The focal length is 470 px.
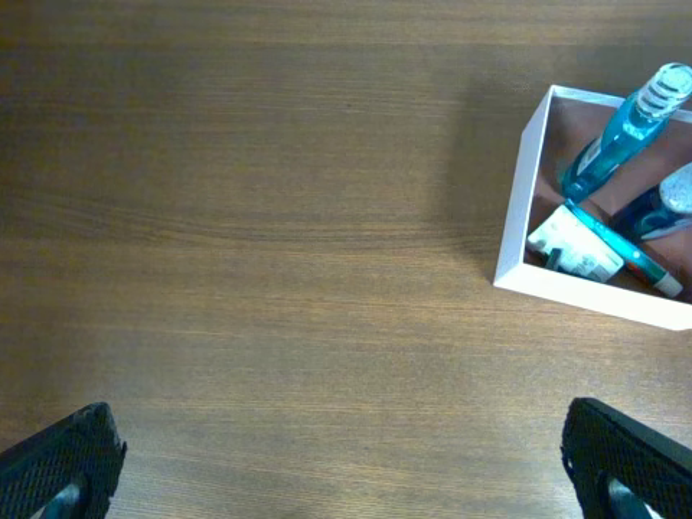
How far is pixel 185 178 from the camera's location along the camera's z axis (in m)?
0.56

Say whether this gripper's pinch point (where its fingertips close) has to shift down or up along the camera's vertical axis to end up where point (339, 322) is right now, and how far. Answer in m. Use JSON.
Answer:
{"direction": "down", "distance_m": 0.033}

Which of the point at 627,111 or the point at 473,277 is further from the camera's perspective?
the point at 473,277

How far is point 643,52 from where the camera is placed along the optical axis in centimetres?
56.8

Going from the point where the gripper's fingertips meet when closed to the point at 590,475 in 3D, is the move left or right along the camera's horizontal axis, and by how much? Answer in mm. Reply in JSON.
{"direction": "right", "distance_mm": 46}

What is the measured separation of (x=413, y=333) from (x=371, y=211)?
145 millimetres

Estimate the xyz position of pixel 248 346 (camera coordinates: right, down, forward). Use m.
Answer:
(-0.104, 0.093, 0.502)

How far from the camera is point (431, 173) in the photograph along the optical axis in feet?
1.78

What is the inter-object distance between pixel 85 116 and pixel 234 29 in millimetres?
221

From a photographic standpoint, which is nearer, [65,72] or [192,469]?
[192,469]

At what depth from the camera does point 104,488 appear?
0.299ft

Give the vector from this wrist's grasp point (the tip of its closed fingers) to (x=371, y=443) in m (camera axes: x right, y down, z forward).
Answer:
(0.026, 0.151, 0.374)

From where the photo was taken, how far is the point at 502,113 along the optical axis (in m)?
0.56

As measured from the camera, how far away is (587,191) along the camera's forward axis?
49.8 centimetres

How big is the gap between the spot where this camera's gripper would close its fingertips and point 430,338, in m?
0.41

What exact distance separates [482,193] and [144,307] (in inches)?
15.75

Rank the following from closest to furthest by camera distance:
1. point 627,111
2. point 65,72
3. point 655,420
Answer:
1. point 627,111
2. point 655,420
3. point 65,72

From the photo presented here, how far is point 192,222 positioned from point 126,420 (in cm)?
22.5

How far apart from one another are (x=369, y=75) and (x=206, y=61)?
212 millimetres

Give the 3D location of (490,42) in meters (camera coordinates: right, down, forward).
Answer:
(0.183, -0.273, 0.586)

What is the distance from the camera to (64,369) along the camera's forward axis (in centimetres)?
50.7

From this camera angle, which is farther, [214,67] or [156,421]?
[214,67]

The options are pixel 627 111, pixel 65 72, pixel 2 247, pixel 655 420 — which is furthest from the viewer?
pixel 65 72

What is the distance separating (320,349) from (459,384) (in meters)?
0.15

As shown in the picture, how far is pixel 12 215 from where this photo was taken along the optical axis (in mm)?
562

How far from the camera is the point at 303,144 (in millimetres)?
563

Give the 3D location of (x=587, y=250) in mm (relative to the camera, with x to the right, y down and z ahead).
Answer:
(250, -10, 480)
